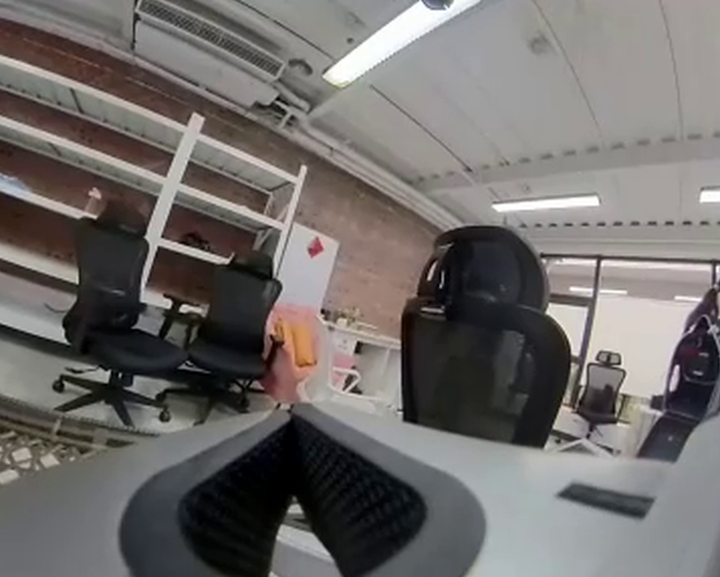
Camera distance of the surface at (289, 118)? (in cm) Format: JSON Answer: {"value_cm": 249.1}
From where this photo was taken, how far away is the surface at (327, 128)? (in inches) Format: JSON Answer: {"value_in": 118.3}
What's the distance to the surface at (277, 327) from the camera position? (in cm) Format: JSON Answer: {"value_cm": 196.9}
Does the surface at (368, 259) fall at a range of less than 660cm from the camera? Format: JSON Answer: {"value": true}
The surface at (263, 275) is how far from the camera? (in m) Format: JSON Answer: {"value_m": 1.962}
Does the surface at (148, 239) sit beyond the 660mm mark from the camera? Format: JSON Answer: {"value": true}
